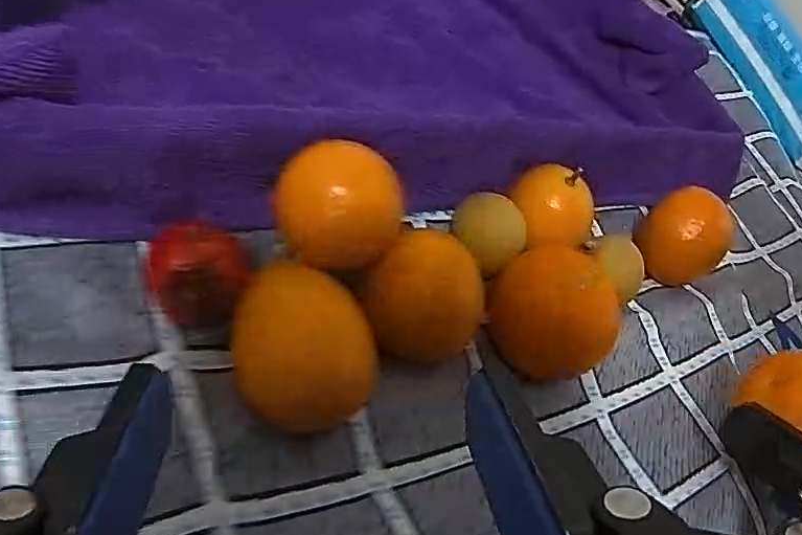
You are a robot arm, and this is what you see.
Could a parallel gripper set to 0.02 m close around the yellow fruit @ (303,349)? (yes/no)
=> No.
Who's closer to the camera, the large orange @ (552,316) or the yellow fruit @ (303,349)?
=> The yellow fruit.
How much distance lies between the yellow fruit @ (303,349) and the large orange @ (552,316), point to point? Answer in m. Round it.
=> 0.07 m.
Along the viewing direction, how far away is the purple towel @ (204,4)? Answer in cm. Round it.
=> 23 cm.
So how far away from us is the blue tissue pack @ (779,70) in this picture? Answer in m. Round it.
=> 0.37 m.
